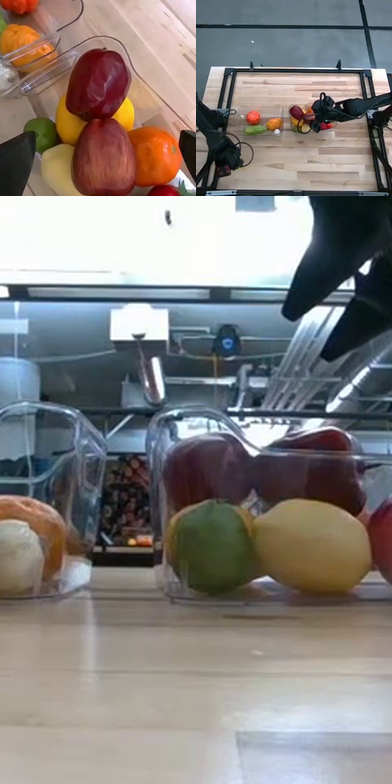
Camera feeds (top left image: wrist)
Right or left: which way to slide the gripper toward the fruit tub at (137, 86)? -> Right.
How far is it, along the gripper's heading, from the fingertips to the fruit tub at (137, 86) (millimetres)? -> 218 millimeters.
